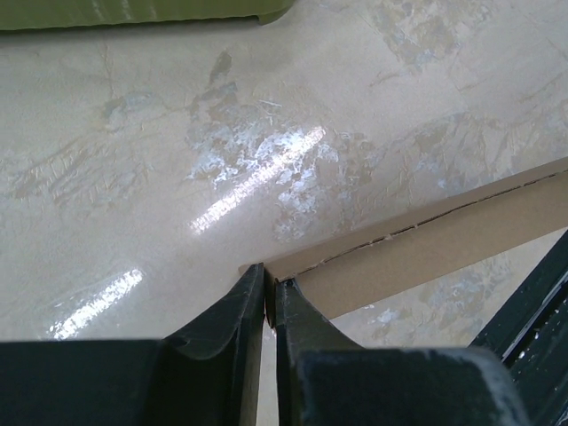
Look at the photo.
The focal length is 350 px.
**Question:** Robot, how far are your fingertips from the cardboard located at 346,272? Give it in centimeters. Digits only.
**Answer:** 3.3

